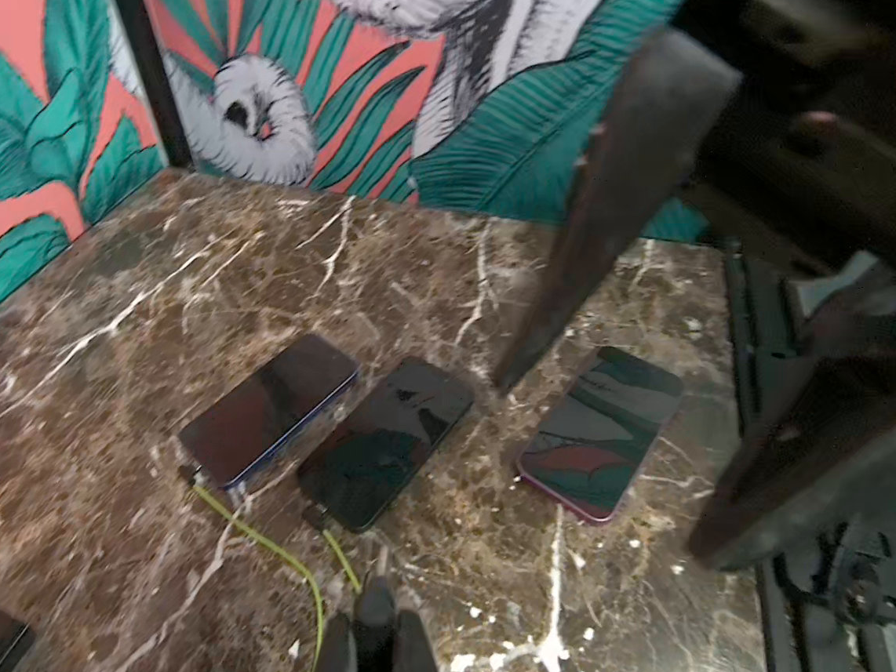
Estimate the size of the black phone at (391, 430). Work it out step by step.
Physical size ≈ 14.7 cm
Edges: (324, 508), (443, 370)
Size in the image = √((443 − 324)² + (508 − 370)²) = 182 px
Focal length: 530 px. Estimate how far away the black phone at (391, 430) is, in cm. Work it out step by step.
Distance from the camera = focal length × physical size / size in the image = 530 × 14.7 / 182 = 42.8 cm
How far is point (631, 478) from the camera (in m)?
0.372
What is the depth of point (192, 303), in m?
0.550
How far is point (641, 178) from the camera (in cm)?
10.6
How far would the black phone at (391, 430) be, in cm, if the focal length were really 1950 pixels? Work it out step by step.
Distance from the camera = focal length × physical size / size in the image = 1950 × 14.7 / 182 = 157.5 cm
